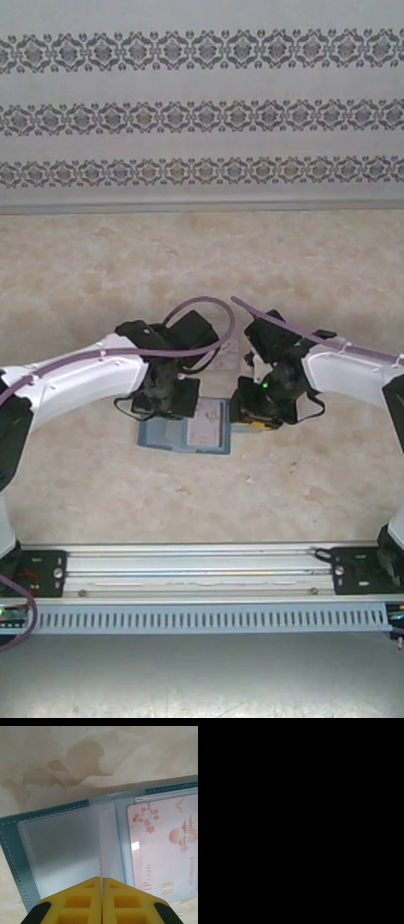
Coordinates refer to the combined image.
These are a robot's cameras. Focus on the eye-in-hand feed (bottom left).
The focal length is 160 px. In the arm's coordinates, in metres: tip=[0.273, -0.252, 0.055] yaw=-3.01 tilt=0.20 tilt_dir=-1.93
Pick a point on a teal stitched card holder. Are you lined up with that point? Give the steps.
Teal stitched card holder: pixel (9, 845)
Where the gripper would land: (98, 857)
Offset right in the image: about -0.068 m
Offset up in the image: about 0.010 m
Image right, in the arm's axes = (cos(yaw), sin(yaw)) = (cos(-3.01), sin(-3.01)) = (-0.991, -0.131)
Image up, in the arm's axes = (-sin(yaw), cos(yaw)) = (0.131, -0.991)
Move = offset right * image right + offset up * image up = -0.068 * (-0.991, -0.131) + 0.010 * (0.131, -0.991) = (0.069, -0.001) m
New position = tip + move = (0.273, -0.252) + (0.069, -0.001) = (0.342, -0.253) m
Length of the move = sqrt(0.069^2 + (-0.001)^2) = 0.069 m
Lined up (within 0.02 m)? 0.069 >= 0.02, so no
